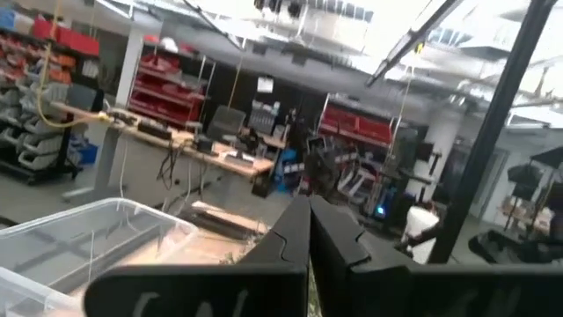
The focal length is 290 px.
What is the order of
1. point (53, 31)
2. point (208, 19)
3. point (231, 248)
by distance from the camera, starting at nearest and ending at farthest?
point (231, 248), point (53, 31), point (208, 19)

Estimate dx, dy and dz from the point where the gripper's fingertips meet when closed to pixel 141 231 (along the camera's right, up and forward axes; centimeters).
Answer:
(-28.2, -11.4, 43.1)

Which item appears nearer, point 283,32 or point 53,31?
point 53,31

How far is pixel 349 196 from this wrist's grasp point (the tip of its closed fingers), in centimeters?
441.7

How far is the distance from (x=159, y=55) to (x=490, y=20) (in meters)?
4.853

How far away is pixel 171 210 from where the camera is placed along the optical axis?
9.316 feet

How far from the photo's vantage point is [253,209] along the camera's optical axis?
140.02 inches

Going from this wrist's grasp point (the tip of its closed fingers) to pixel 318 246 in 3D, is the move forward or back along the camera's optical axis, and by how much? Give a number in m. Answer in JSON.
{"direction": "back", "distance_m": 0.024}

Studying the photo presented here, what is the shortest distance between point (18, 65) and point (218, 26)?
2908 mm

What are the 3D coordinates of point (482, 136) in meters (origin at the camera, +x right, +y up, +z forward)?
(0.504, 0.062, 0.716)

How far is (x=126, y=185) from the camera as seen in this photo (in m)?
3.052

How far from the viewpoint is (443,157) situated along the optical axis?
4229 millimetres

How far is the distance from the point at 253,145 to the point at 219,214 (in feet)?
6.023

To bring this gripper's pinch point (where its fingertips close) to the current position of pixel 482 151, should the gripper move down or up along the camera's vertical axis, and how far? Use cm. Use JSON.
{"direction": "up", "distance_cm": 4.5}

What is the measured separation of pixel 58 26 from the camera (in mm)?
2263

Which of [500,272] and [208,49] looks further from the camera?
[208,49]

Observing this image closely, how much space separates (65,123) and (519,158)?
6141 mm

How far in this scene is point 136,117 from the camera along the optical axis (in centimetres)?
264.4

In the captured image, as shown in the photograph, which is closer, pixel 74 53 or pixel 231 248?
pixel 231 248

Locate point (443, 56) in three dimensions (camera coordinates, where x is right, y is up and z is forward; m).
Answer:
(2.215, 1.444, 3.907)

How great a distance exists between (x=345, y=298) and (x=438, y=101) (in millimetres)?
4994

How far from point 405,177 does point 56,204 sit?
403.8 centimetres

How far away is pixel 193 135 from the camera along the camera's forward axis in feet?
8.415

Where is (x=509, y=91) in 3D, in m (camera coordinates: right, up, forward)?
(0.559, 0.173, 0.696)

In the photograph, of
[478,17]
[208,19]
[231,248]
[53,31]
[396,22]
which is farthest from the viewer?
[208,19]

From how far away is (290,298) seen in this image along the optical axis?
0.119 feet

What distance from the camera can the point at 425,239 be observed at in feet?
2.497
